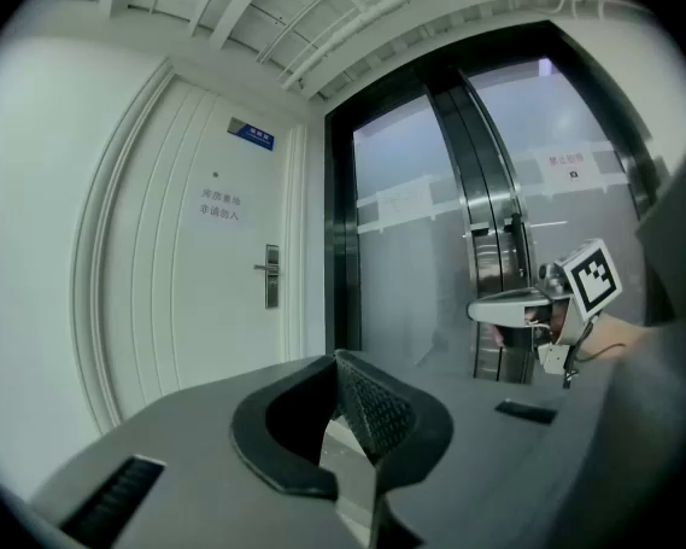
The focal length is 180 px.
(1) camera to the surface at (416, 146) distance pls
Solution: Somewhere near 962mm.
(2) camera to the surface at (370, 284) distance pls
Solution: Somewhere near 1143mm.
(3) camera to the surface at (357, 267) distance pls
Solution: Somewhere near 1200mm.
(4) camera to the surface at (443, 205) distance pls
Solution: Somewhere near 871mm.
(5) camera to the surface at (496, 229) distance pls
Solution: Somewhere near 692mm.
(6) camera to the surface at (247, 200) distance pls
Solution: Somewhere near 834mm.
